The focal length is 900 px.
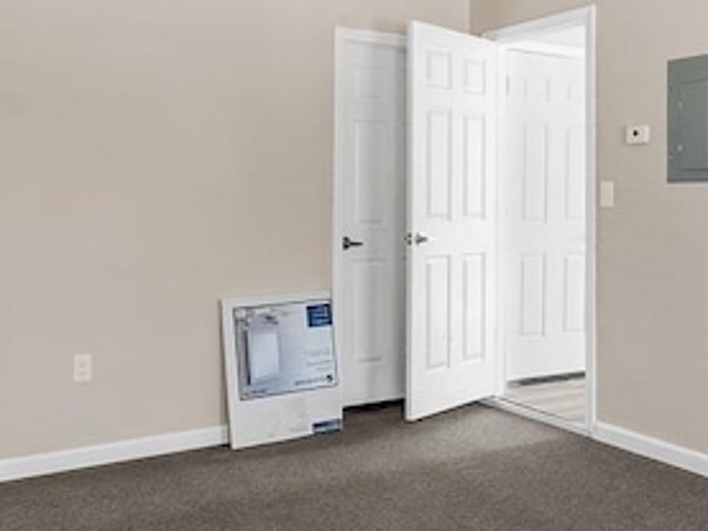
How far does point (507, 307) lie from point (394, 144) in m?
1.25

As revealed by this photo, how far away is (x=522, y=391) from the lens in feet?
17.7

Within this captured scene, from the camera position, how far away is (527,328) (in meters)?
5.53

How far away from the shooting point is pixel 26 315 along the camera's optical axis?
157 inches

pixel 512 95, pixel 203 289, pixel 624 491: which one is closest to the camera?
pixel 624 491

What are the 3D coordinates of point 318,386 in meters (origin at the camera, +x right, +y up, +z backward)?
(-0.17, -0.60, -4.59)

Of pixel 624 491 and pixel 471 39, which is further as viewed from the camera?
pixel 471 39

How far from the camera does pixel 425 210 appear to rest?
15.2 ft

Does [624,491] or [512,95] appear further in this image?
[512,95]

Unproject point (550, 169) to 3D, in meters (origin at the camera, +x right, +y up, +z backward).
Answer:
(1.23, 0.60, -5.48)

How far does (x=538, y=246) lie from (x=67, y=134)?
2869 mm

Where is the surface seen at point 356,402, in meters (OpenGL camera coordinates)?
(0.02, -0.73, -4.98)

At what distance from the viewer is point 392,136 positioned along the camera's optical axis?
491 centimetres

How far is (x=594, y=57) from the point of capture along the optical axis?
13.8ft

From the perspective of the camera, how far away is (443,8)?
16.4 ft

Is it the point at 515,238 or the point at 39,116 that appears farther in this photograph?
the point at 515,238

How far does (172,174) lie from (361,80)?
1188 millimetres

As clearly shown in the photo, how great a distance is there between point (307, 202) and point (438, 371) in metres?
1.13

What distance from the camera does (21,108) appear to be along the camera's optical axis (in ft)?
12.8

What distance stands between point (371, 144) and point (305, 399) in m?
1.39

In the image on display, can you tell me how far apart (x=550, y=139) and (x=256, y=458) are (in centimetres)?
266

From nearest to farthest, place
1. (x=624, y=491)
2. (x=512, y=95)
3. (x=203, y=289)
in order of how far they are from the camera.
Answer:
1. (x=624, y=491)
2. (x=203, y=289)
3. (x=512, y=95)

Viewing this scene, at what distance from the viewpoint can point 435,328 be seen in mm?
4738
